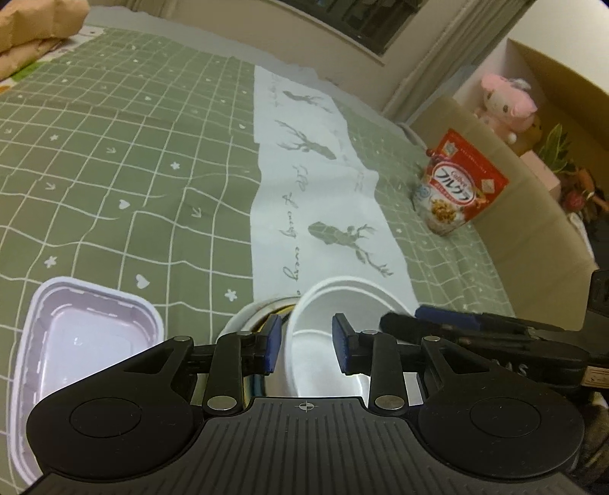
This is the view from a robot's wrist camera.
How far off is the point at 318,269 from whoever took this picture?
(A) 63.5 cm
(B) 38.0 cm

(B) 38.0 cm

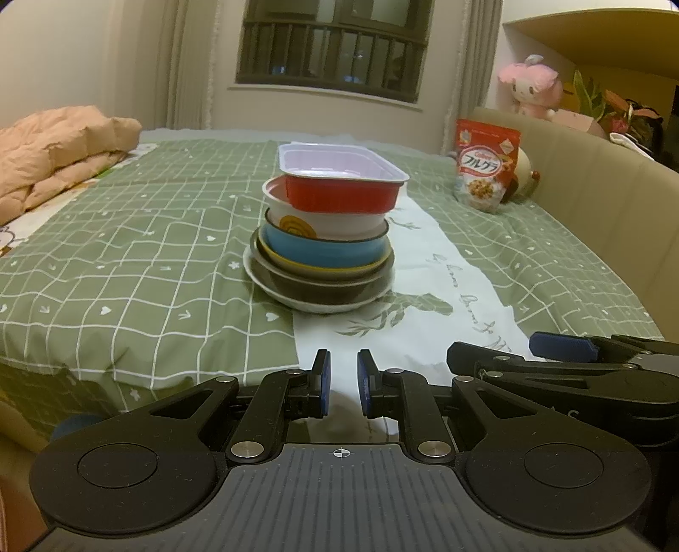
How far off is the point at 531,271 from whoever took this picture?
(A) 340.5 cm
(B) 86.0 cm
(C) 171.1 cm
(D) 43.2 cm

(D) 43.2 cm

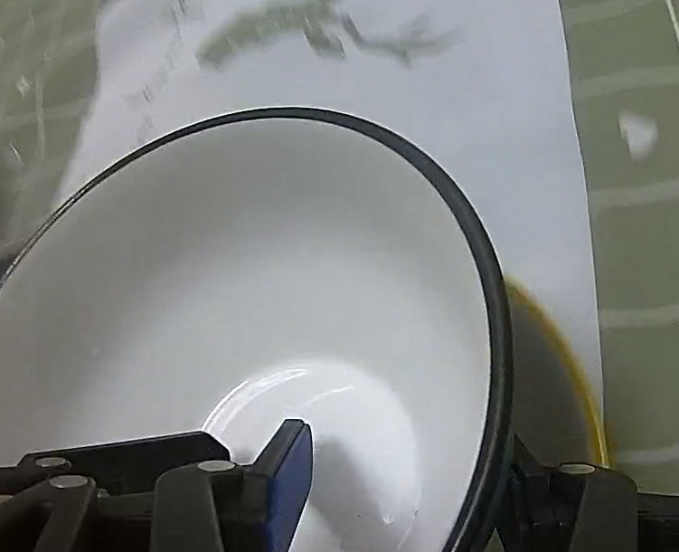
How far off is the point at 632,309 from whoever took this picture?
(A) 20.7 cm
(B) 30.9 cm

(A) 20.7 cm

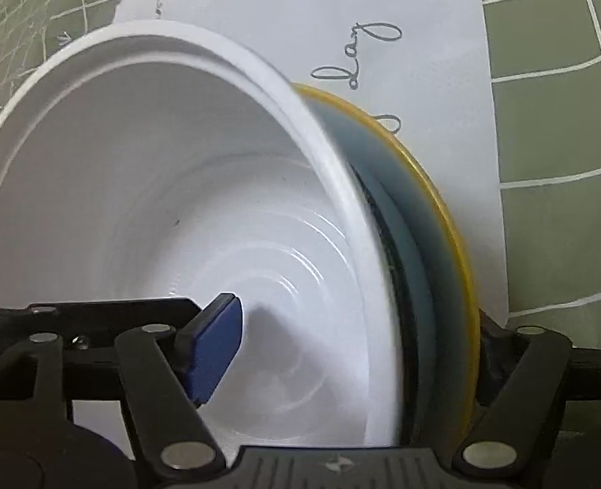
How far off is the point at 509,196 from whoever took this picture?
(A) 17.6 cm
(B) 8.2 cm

(A) 17.6 cm

